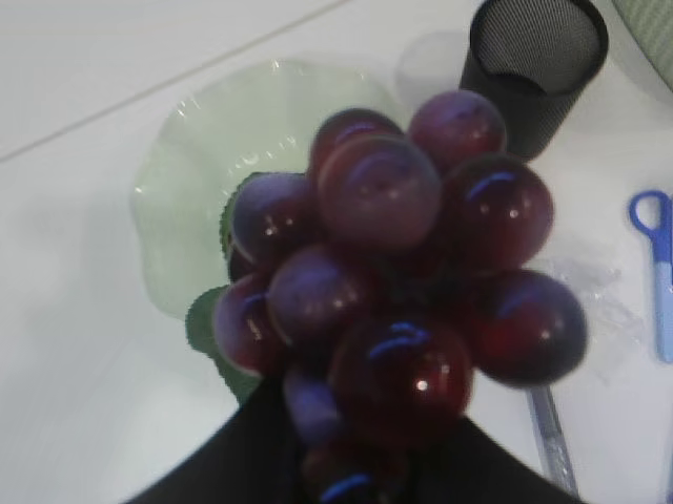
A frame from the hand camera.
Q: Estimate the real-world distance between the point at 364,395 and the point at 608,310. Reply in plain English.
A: Just about 35.6cm.
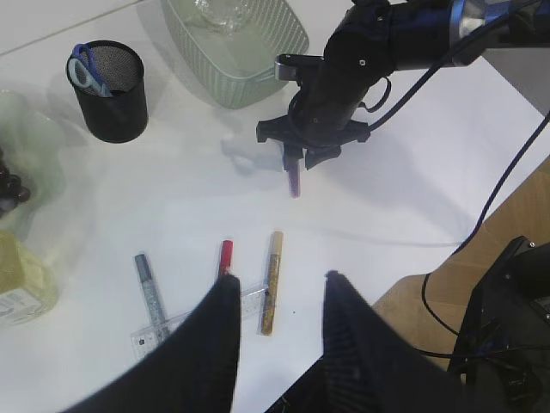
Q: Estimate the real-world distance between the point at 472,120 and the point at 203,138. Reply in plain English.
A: Just about 45.3cm.
